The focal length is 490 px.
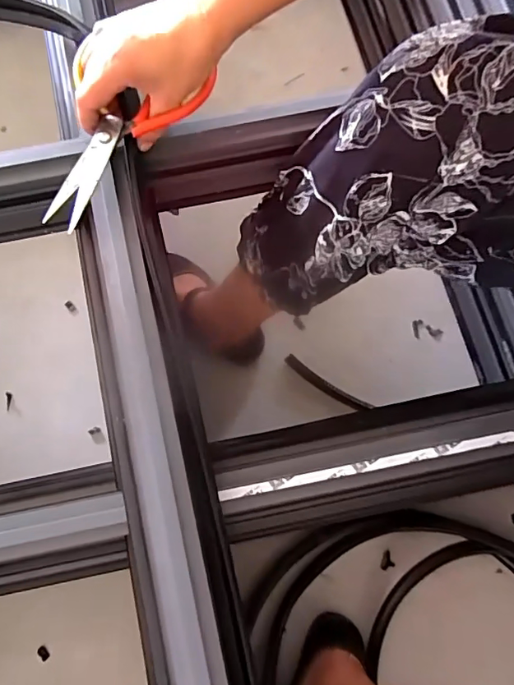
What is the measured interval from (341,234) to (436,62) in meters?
0.146

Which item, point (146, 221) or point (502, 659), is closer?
point (146, 221)

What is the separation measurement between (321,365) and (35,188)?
54.1 centimetres

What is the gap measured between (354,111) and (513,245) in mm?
165

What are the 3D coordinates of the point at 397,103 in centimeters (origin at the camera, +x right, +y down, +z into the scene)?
(9.6, -16.9, 36.2)

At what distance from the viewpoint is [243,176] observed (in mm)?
522

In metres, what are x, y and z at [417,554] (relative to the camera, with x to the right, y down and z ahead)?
(0.225, 0.309, 0.754)

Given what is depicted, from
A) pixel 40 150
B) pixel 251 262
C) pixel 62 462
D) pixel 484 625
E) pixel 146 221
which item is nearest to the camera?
pixel 40 150

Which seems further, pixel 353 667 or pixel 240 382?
pixel 240 382

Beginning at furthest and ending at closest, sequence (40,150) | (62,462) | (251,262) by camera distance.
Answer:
(62,462) > (251,262) > (40,150)

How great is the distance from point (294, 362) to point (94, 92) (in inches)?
20.74

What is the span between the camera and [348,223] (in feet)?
1.443

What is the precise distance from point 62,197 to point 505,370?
676mm

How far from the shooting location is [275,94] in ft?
3.234

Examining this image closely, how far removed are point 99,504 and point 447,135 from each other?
0.411 meters

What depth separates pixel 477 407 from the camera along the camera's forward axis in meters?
0.577

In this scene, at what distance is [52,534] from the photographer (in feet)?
1.369

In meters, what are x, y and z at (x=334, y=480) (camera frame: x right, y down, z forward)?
(0.067, 0.128, 0.468)

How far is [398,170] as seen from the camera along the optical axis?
384mm

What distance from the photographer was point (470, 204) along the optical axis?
38.6 centimetres

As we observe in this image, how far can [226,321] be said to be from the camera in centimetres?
68.1

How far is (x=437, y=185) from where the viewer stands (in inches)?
14.83

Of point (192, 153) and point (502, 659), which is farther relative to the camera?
point (502, 659)
